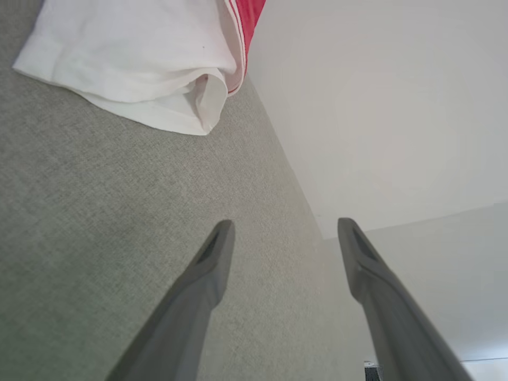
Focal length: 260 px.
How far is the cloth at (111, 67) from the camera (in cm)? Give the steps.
Actual size ≈ 14.2 cm
Opposite edges: (13, 67), (245, 67)
Size in the image = 245 − 13 = 232 px
Depth = focal length × actual size / size in the image = 260 × 14.2 / 232 = 15.9 cm
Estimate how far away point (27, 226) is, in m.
0.104
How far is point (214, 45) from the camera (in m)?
0.184
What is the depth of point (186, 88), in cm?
20.2
